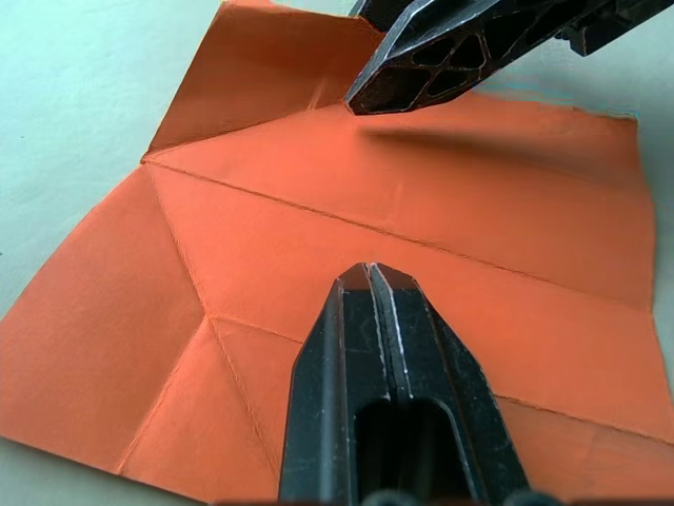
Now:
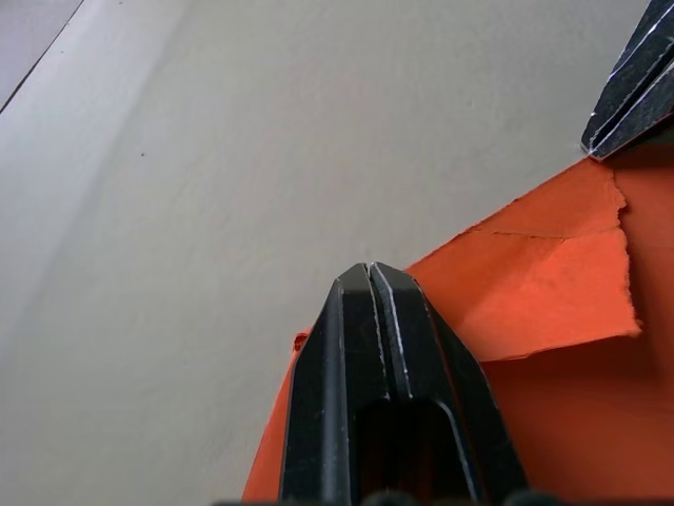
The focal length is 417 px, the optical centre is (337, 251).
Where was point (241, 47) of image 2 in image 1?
out of view
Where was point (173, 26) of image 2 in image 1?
out of view
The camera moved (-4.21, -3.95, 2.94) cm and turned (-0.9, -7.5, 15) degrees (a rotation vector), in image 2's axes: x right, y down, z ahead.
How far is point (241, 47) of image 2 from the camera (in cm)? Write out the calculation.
Same point in image 1: out of view, so can't triangulate
Estimated depth ≈ 15.2 cm
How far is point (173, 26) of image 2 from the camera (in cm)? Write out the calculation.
Same point in image 1: out of view, so can't triangulate
Estimated depth ≈ 16.6 cm
